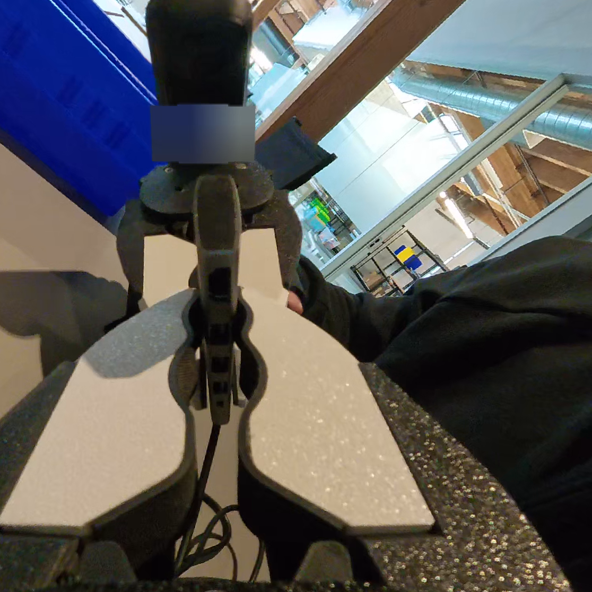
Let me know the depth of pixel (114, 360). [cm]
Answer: I'd estimate 9.0 cm.
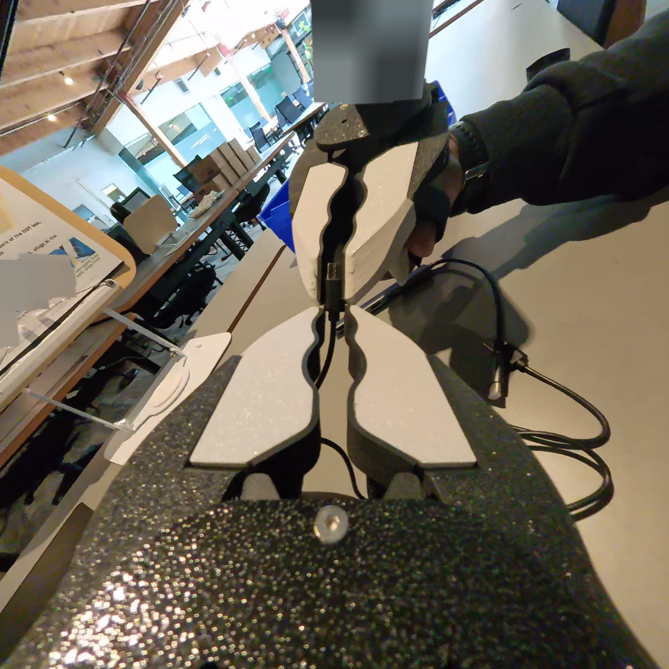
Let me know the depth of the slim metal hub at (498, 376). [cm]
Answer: I'd estimate 19.1 cm.
